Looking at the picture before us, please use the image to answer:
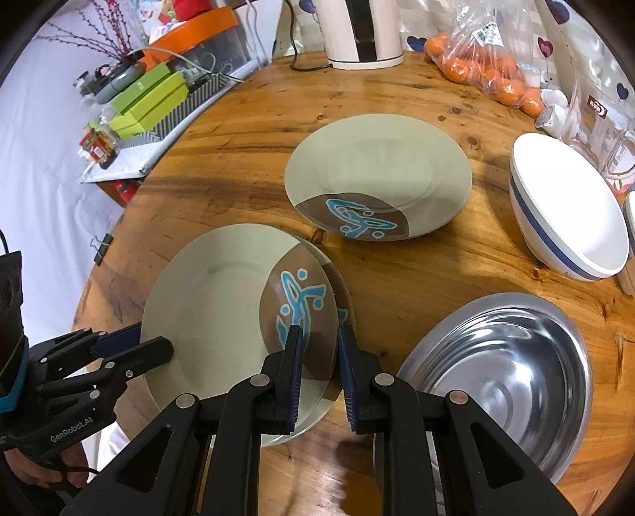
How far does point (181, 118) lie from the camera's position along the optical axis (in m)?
0.388

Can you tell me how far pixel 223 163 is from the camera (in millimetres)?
255

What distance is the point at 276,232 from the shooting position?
151 mm

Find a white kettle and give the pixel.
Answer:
(365,31)

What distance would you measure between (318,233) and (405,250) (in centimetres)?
6.4

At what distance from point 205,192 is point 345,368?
237mm

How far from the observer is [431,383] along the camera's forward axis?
0.361 ft

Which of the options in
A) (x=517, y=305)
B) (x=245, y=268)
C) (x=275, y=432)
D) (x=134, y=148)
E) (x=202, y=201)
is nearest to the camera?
(x=275, y=432)

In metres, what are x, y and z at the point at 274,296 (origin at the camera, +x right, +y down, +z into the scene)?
(-0.025, 0.016, 0.142)

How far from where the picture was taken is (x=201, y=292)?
0.531 feet

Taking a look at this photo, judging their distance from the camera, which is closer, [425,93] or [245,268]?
[245,268]

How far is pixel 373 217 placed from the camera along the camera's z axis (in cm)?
15.6

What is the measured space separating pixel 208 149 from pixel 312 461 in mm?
360

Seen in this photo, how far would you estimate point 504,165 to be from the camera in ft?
0.545

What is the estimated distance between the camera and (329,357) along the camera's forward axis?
11.7 cm

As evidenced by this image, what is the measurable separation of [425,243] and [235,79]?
0.621m

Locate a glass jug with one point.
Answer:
[595, 115]

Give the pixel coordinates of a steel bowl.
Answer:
(504, 373)

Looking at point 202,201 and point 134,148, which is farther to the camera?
point 134,148

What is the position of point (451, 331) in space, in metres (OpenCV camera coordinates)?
(0.060, 0.027, 0.094)

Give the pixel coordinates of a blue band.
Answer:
(540, 233)
